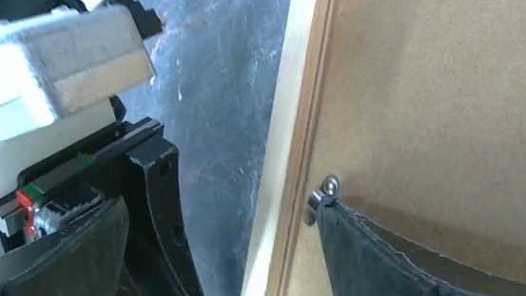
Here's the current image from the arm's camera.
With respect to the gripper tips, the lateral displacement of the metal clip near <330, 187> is 4 cm to the right.
